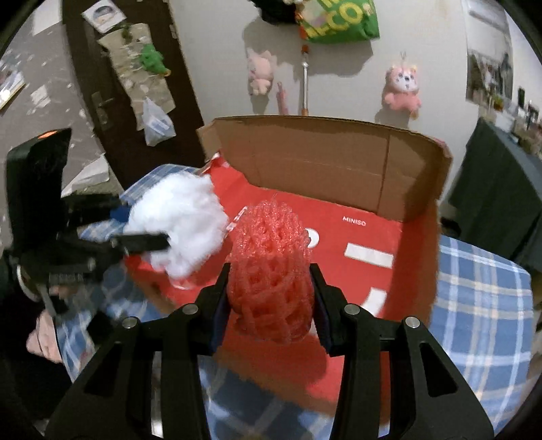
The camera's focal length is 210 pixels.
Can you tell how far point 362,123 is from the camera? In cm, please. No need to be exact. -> 21
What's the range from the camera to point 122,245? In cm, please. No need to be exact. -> 13
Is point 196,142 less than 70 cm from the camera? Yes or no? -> No
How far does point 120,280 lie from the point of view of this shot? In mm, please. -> 282
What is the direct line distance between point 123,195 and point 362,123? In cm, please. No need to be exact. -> 61
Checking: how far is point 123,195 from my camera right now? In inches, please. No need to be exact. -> 20
